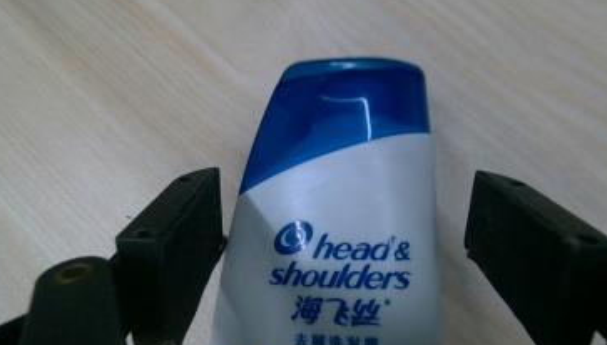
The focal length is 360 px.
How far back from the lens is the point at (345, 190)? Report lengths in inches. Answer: Estimated at 3.4 in.
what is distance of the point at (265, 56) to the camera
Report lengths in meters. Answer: It's 0.132 m away.
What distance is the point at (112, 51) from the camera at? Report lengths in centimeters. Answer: Around 13.5 cm.
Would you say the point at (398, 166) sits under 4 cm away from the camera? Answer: no
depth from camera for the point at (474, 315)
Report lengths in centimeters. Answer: About 11.5 cm from the camera.
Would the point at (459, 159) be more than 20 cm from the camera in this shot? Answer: no
